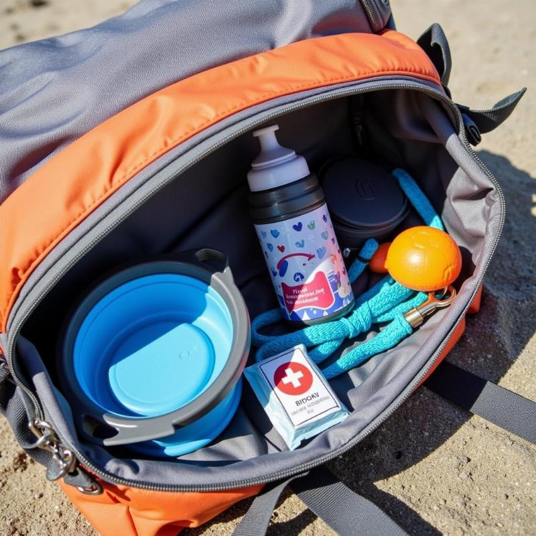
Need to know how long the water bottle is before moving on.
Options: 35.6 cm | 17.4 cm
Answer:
17.4 cm
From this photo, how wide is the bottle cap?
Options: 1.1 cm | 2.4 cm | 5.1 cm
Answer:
5.1 cm
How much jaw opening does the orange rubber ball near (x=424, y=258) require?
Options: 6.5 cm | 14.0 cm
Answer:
6.5 cm
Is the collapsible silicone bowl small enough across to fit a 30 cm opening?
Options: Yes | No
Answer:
Yes
